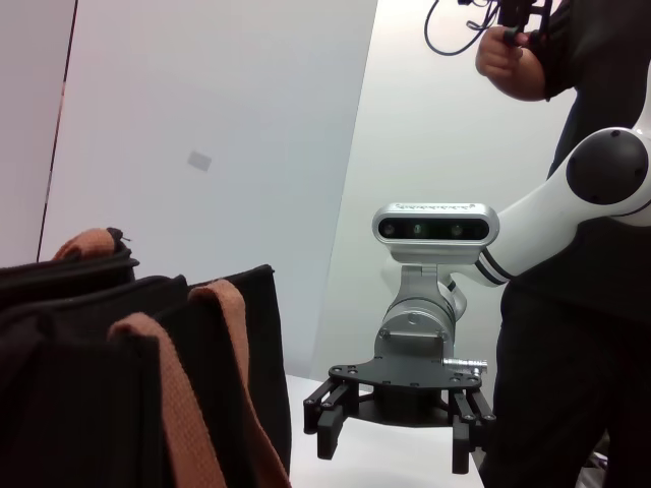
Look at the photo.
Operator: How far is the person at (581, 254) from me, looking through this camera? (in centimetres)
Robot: 88.1 centimetres
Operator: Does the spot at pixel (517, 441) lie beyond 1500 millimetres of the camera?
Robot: No
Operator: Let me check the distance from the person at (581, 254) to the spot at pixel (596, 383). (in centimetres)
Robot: 18.7 centimetres
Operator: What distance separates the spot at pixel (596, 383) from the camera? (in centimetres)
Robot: 89.4 centimetres
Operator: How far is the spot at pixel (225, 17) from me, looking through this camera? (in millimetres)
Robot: 830 millimetres
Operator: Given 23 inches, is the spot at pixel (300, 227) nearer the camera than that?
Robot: No
